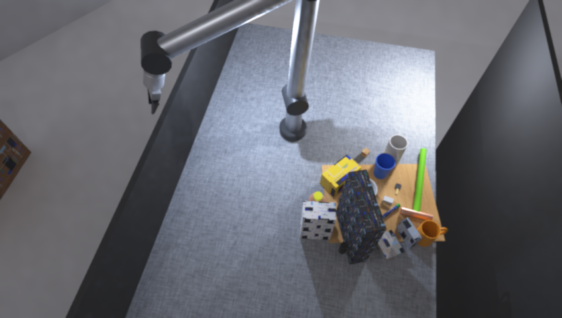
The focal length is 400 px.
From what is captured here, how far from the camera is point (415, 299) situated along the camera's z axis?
128.2 cm

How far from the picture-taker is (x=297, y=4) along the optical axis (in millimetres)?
1107

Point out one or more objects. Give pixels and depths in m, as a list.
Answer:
- box [338,175]: 1.438 m
- mug [398,144]: 1.529 m
- hammer [418,192]: 1.459 m

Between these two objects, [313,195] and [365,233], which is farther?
[313,195]

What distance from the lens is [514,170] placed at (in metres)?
1.483

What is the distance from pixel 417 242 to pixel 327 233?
0.302 metres

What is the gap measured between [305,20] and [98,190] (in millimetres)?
1949

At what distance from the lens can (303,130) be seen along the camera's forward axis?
1.593m

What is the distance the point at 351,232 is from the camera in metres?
1.253

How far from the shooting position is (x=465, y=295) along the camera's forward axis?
67.38 inches

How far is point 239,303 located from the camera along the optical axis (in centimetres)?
126.6

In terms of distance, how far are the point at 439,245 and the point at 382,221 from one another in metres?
1.236

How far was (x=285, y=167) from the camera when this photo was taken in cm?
153.8

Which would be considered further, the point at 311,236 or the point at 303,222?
the point at 311,236

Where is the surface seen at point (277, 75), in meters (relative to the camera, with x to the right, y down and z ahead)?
(-0.017, -0.380, 1.799)

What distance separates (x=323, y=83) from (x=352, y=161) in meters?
0.473

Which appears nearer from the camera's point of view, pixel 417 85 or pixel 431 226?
pixel 431 226

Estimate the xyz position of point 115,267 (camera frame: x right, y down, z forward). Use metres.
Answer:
(-0.463, 0.305, 1.112)
